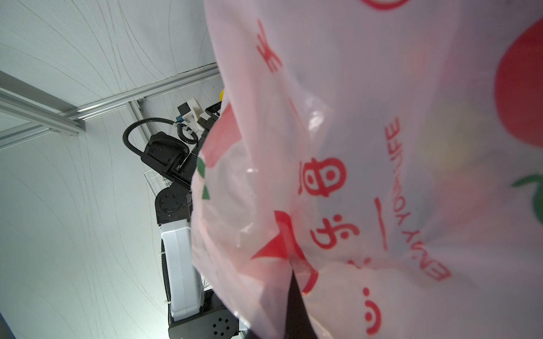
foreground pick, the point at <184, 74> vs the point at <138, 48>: The point at <138, 48>
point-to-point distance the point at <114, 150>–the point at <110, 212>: 0.188 m
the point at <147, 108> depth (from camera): 0.667 m
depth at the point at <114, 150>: 0.627 m
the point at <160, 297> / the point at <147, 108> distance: 0.601 m
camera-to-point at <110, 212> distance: 0.610 m
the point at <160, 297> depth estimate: 0.625 m
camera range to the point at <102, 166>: 0.614 m
